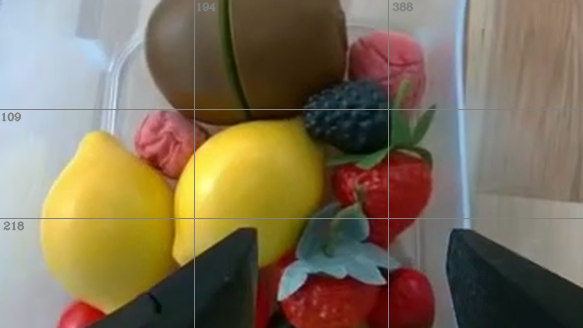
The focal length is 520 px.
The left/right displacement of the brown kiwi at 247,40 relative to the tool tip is 3.0 cm to the left.
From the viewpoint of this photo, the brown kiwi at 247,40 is 14.5 cm away.
